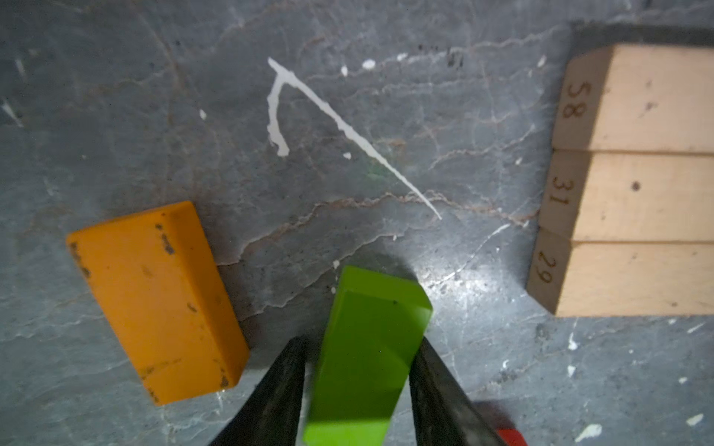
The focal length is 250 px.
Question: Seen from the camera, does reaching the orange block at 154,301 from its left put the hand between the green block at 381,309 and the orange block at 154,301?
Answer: no

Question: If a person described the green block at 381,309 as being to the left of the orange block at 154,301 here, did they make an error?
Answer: yes

